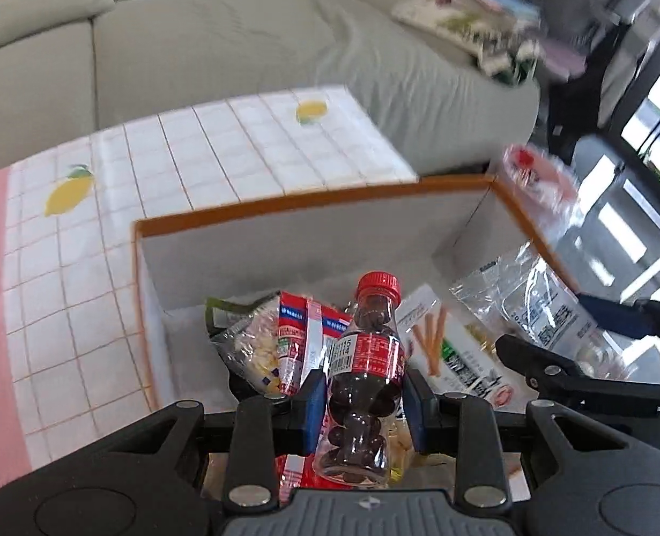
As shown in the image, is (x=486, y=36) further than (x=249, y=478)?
Yes

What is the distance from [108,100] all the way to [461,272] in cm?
55.1

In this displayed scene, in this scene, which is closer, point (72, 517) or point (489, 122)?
point (72, 517)

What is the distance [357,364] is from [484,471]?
0.271 feet

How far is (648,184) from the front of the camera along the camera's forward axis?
1493 mm

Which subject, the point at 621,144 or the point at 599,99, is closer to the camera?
the point at 599,99

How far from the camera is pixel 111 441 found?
0.07 m

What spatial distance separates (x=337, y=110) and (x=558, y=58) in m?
0.93

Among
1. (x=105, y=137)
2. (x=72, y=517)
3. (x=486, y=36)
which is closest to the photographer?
(x=72, y=517)

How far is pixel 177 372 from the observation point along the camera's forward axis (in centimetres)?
28.8

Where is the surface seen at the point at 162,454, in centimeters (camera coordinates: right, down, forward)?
(-3.5, 3.7, 7.0)

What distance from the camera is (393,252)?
14.32 inches

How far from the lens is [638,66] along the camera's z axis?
0.83 m

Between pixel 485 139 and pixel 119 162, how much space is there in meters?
0.80

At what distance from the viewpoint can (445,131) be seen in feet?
2.65

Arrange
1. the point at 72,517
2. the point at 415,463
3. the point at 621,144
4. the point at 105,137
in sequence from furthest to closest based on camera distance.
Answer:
the point at 621,144 → the point at 105,137 → the point at 415,463 → the point at 72,517

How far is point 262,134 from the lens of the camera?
47.9 centimetres

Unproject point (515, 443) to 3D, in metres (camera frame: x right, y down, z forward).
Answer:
(0.046, 0.044, 0.085)

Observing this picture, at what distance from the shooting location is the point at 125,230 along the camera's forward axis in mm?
359

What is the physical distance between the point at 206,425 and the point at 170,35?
0.74 metres

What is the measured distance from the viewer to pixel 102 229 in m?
0.35

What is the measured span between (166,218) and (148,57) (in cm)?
50.4

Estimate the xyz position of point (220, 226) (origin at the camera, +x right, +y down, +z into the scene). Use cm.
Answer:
(-7.2, -2.7, 25.5)
